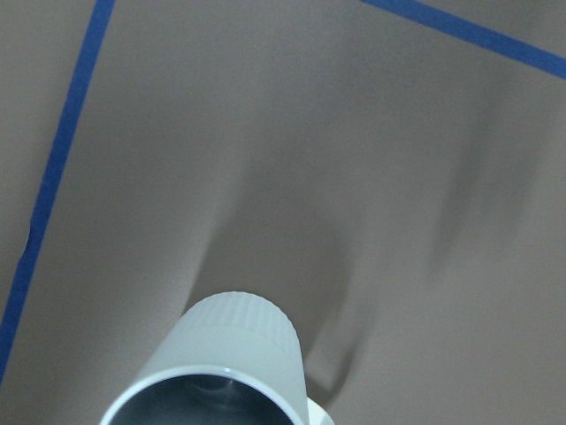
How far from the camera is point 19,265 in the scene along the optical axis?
24.1cm

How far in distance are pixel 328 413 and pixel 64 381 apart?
0.163 meters

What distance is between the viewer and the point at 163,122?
0.231 metres

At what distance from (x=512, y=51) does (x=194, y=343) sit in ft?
0.733

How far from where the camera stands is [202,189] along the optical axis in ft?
0.772

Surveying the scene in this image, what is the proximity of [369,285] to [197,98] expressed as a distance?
14.6 centimetres

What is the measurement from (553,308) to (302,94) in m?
0.195

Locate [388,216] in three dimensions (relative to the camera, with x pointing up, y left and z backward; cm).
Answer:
(-0.3, -6.1, -23.7)

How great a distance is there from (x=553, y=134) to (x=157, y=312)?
0.822 ft

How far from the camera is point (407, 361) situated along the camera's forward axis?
0.247 metres

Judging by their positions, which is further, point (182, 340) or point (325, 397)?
point (325, 397)

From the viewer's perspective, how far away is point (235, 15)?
22.3cm

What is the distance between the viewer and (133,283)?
242 mm

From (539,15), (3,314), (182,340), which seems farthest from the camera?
(3,314)

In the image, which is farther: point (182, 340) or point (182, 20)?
point (182, 20)

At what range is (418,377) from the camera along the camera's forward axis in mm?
249

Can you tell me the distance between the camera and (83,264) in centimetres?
24.1

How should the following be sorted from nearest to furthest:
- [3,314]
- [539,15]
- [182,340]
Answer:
[182,340] → [539,15] → [3,314]

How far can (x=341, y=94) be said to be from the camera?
8.99 inches

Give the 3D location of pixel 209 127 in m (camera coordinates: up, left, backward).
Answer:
(0.047, 0.042, -0.231)

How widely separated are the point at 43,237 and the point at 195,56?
137mm

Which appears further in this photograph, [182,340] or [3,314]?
[3,314]

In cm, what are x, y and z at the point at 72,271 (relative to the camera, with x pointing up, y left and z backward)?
(-3.6, 12.5, -24.1)
